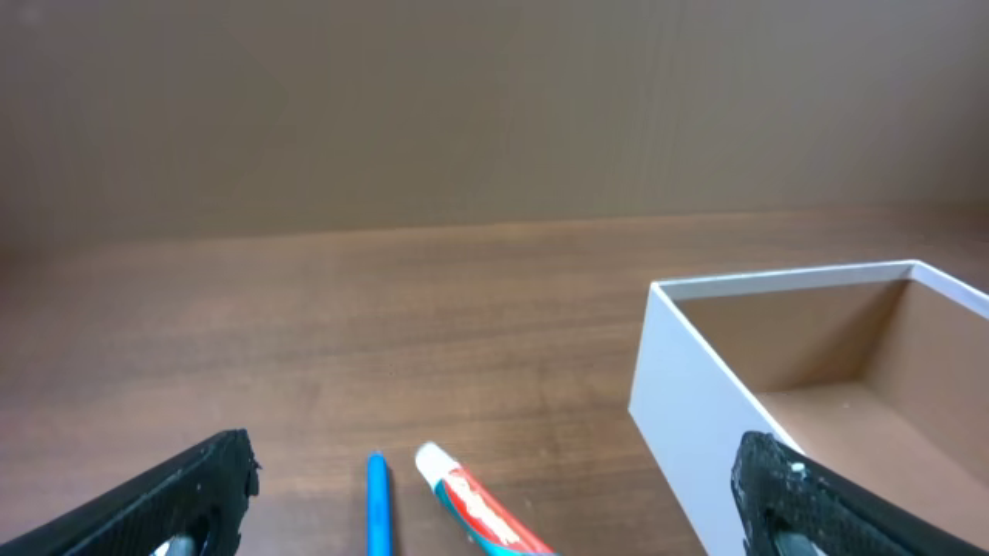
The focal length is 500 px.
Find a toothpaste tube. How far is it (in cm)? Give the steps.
Location: (496, 530)
Opposite edges: (464, 527), (492, 497)
Span in pixels = sqrt((492 - 464)^2 + (527 - 497)^2) = 41 px
Actual span: about 2.1 cm
Distance from the camera = focal length * actual span / span in pixels = 500 * 2.1 / 41 = 25.6 cm
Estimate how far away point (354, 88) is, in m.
0.533
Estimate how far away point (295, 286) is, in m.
0.499
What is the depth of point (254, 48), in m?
0.501
